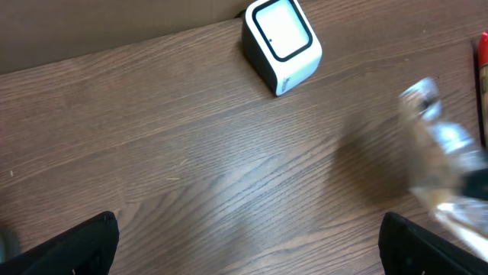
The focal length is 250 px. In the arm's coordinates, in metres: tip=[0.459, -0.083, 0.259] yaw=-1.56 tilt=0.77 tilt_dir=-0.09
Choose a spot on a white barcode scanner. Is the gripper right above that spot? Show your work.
White barcode scanner: at (282, 48)
Spot straight below the gripper: (225, 219)
Offset right in the image: about 0.072 m
Offset up in the image: about 0.233 m
Image right, in the arm's axes = (cos(yaw), sin(yaw)) = (cos(-1.56), sin(-1.56)) = (0.011, -1.000)
Image up, in the arm's axes = (-sin(yaw), cos(yaw)) = (1.000, 0.011)
Move = offset right * image right + offset up * image up = 0.072 * (0.011, -1.000) + 0.233 * (1.000, 0.011) = (0.234, -0.069) m
Goal = tip + move = (0.459, -0.083) + (0.234, -0.069) = (0.693, -0.152) m
Distance to move = sqrt(0.234^2 + (-0.069)^2) = 0.244 m
Lined up (within 0.02 m)? 0.244 >= 0.02, so no
